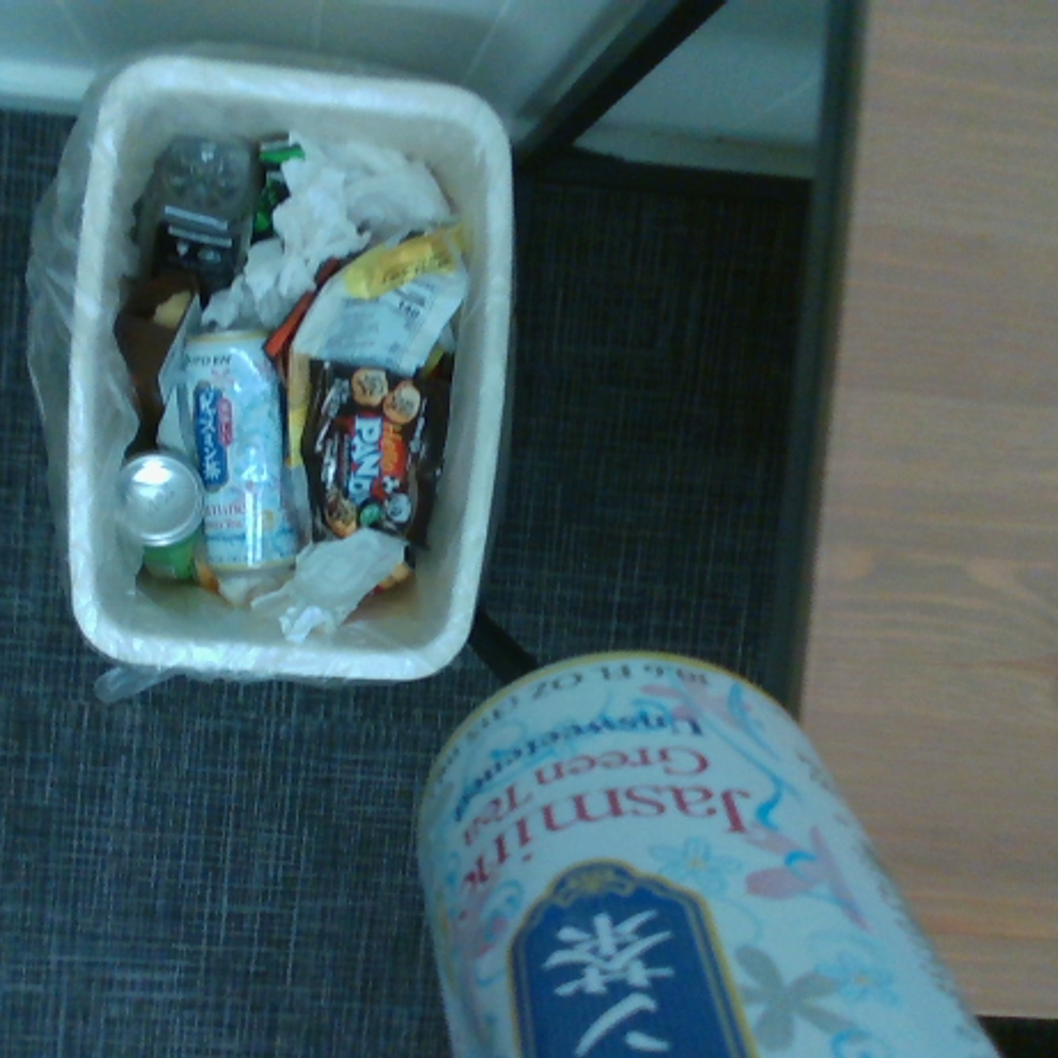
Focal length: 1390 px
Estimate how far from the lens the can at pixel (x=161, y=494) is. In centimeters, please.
around 69.4 centimeters
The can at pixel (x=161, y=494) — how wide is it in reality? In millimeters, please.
around 40 millimeters
